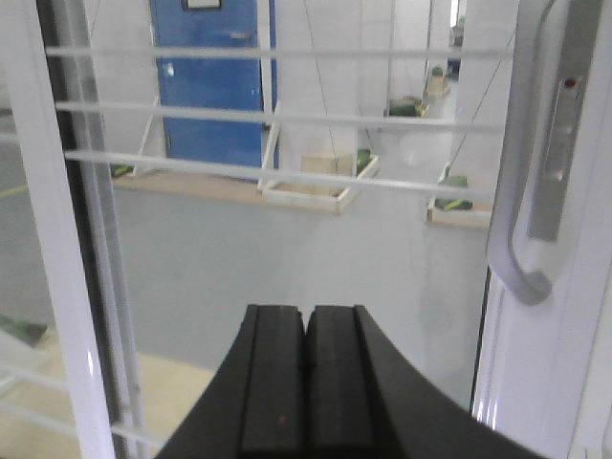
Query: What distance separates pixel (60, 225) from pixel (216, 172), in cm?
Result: 29.1 cm.
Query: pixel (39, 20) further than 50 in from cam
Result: No.
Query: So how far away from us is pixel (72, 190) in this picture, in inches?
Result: 27.1 in.
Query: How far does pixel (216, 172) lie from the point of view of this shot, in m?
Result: 0.600 m.
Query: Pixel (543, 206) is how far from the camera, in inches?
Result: 17.5 in.
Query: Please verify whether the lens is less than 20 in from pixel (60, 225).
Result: No.
